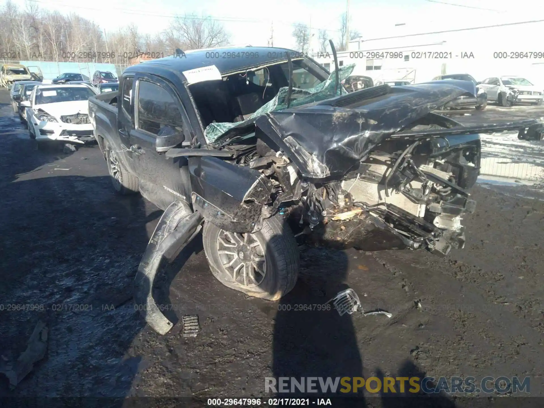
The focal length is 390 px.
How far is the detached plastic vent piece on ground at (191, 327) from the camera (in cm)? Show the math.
Opposite edges: (190, 315), (190, 337)
True size: about 18.5 cm
Size in pixels = 337 - 315 = 22 px
Distance = focal length * true size / size in pixels = 390 * 18.5 / 22 = 328.0 cm
